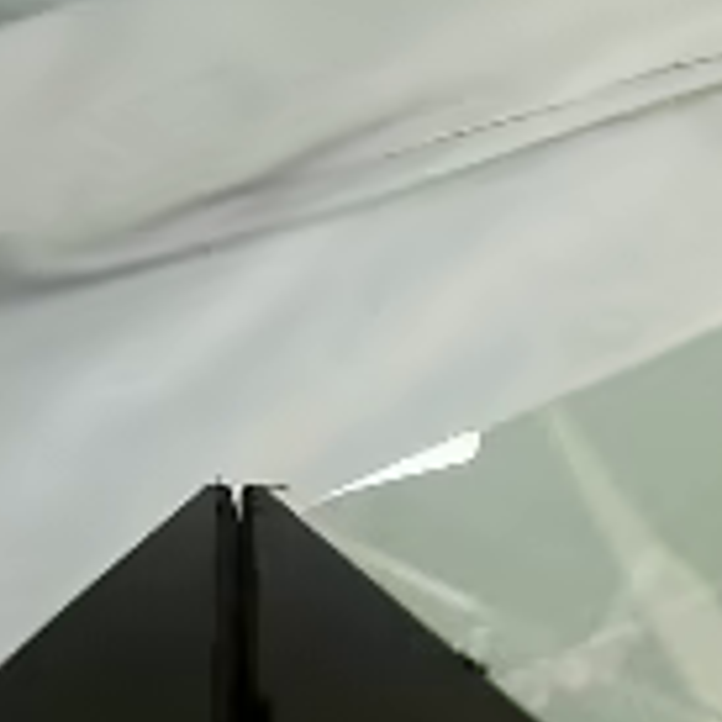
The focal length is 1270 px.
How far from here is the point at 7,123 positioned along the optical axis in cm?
19.0

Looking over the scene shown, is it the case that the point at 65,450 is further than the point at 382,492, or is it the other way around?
the point at 382,492

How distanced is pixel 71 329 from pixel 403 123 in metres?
0.075

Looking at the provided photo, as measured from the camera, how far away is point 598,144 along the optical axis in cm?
27.7

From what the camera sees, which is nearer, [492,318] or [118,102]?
[118,102]

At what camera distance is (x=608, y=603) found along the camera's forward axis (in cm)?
36.4

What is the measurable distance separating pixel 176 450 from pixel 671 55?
0.137 m

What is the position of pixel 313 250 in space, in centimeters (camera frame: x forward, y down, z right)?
(24.0, -2.1, -0.9)

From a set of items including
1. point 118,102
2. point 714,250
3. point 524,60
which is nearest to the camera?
point 118,102

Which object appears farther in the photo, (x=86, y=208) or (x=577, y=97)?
(x=577, y=97)

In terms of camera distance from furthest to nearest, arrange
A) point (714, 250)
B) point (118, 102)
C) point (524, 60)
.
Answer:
point (714, 250)
point (524, 60)
point (118, 102)

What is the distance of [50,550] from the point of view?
0.232 metres

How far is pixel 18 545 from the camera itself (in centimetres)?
22.7

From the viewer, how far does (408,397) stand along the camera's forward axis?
0.275 m

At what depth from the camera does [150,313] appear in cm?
22.3

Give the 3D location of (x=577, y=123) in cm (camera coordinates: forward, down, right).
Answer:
(26.9, -5.0, 4.5)

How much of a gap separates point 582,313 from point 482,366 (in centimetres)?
3.0

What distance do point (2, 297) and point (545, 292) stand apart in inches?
5.17

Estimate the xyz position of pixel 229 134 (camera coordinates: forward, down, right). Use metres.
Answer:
(0.216, -0.039, -0.023)

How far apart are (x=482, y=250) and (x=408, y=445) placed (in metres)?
0.046

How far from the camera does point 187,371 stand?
0.767ft

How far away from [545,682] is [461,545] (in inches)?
2.89

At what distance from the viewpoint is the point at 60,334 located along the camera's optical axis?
0.213 meters
